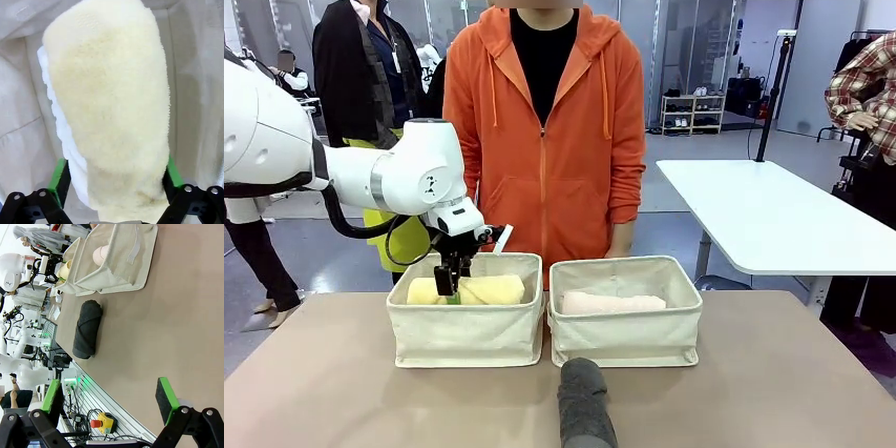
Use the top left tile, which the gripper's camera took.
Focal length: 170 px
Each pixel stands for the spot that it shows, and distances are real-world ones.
Please determine how far apart pixel column 119, row 75 and pixel column 93, row 174 are. Tell me briefly.
Answer: Roughly 6.8 centimeters in a straight line.
Compare pixel column 200, row 97 with pixel column 119, row 75: which one is closer to the camera? Answer in a sentence.
Answer: Pixel column 119, row 75 is in front.
Tell me which of pixel column 53, row 197 and pixel column 93, row 174 sits nearer to the lens. Tell me briefly.
Answer: Should be pixel column 53, row 197.
I want to know how far pixel column 17, row 86 is from the camera. Answer in a sentence.
Answer: Pixel column 17, row 86 sits about 19.5 centimeters away.
Could you tell me how far apart pixel column 66, row 2 and pixel column 200, row 97 really are? Tell me briefly.
Answer: About 16.9 centimeters, straight-line.
Camera-to-pixel column 138, row 68 range? Tell me briefly.
Answer: Looks like 9.5 centimeters.
